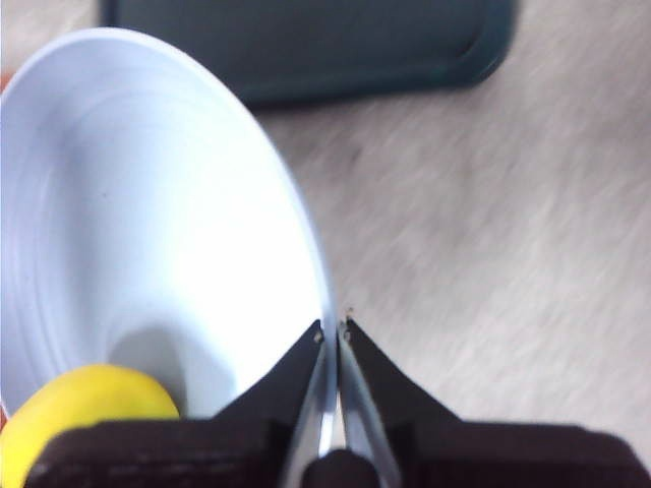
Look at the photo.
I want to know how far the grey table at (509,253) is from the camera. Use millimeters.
212 mm

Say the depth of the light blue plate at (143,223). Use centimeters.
19.0 cm

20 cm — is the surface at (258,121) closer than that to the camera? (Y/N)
N

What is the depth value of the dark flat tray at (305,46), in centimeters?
24.8 cm

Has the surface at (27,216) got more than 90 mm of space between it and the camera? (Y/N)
Y

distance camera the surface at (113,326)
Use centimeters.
20.6 cm

